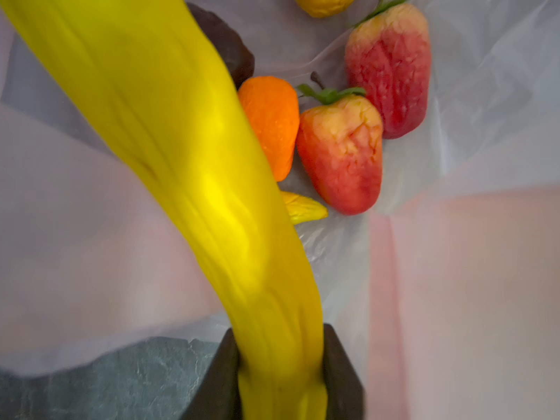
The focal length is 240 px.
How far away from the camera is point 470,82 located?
187mm

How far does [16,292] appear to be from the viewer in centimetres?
17.5

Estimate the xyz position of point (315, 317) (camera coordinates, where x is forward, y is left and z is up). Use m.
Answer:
(0.076, -0.011, -0.032)

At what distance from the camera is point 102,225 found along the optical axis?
0.176 meters

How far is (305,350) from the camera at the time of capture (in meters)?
0.073

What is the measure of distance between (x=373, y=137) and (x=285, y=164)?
5.5 centimetres

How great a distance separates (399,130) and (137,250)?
0.207m

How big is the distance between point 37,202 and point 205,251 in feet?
0.639

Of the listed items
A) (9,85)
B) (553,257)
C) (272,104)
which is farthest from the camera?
(553,257)

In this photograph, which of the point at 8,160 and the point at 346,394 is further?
the point at 8,160

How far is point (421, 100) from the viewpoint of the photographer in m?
0.153

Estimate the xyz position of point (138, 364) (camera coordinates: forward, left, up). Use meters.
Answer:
(0.182, 0.110, -0.112)

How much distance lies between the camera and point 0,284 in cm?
17.4

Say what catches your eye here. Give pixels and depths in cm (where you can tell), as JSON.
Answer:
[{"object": "yellow fruit", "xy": [320, 5]}, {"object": "yellow banana", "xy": [190, 163], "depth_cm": 5.9}, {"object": "dark round fruit", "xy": [231, 54]}, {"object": "orange", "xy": [271, 123], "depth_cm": 12.9}]

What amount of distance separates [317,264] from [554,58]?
0.240m

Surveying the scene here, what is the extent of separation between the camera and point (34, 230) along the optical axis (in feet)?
0.570

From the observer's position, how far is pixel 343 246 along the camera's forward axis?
185 mm

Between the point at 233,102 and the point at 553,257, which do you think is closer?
the point at 233,102
